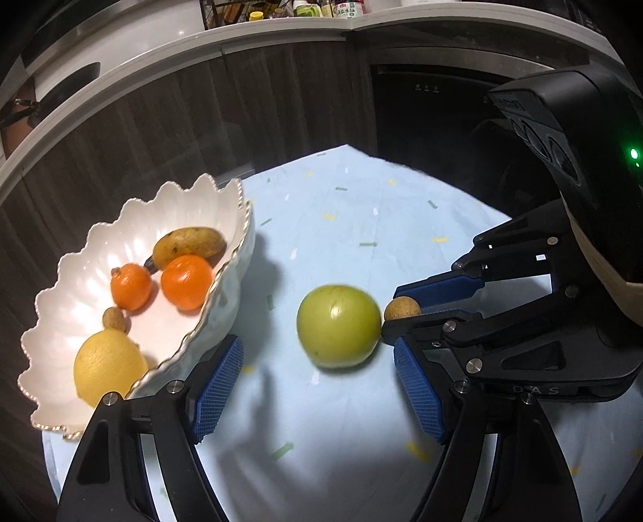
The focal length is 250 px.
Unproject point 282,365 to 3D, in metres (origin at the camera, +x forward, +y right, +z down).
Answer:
(0.148, -0.023, 0.058)

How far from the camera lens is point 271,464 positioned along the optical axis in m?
0.103

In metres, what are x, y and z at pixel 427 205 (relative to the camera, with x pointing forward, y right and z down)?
(0.238, 0.116, -0.073)

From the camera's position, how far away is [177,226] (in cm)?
25.0

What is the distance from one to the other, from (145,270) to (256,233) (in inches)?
4.85

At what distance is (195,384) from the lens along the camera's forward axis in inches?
2.96

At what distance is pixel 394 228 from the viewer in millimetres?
223

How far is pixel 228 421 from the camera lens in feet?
0.406

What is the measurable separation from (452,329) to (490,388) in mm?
36

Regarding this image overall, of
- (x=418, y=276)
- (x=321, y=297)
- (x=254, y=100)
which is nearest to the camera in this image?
(x=321, y=297)

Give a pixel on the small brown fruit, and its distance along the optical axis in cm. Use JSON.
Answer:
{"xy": [402, 308], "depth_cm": 13.9}

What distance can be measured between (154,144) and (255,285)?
500mm

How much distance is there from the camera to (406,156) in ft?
2.097

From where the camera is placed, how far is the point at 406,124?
566mm

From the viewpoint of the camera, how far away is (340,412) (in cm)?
12.2

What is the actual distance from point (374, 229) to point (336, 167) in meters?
0.157

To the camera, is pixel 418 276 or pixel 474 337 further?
pixel 418 276

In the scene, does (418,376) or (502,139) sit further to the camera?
(502,139)
